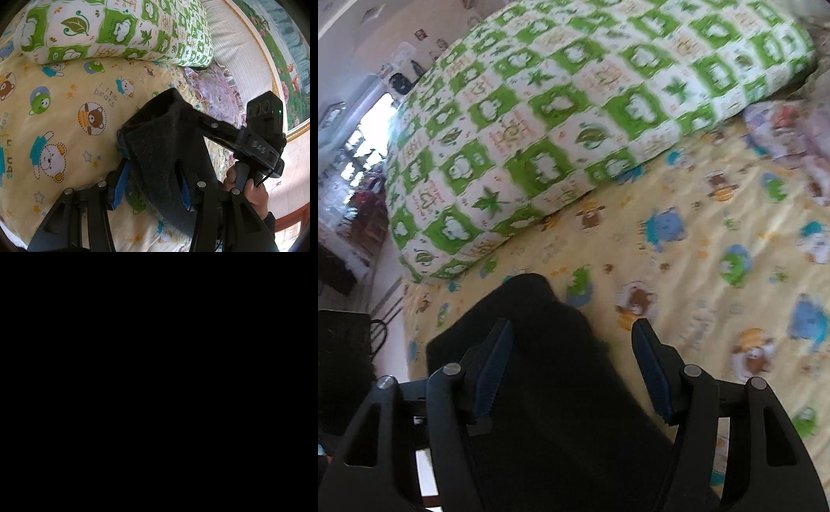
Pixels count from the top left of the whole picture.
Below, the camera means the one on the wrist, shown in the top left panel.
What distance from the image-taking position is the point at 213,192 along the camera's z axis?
0.064m

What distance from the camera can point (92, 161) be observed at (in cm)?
8.7

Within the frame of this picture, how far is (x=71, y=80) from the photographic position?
0.091 meters

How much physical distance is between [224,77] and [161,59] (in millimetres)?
405

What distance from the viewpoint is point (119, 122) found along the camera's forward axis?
0.120 metres

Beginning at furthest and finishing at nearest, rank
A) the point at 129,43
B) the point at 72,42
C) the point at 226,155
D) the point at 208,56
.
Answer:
the point at 226,155, the point at 208,56, the point at 129,43, the point at 72,42

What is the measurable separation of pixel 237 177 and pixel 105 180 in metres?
0.166

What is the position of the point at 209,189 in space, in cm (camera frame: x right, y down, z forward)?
(3.9, 4.0, 6.8)

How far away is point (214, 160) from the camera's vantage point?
311 mm

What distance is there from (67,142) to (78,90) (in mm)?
52

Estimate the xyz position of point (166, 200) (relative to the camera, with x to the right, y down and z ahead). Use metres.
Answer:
(0.012, 0.063, 0.093)

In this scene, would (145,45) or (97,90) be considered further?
(145,45)

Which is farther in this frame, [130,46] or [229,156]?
[229,156]

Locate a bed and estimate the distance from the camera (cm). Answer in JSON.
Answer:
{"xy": [64, 120], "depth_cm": 7.8}

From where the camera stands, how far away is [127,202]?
0.093 meters

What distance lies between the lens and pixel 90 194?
2.46 inches

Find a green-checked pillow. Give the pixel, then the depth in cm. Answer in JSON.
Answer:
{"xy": [120, 31], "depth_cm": 8.7}

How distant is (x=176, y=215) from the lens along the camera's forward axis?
3.93 inches

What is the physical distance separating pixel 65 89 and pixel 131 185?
0.110m
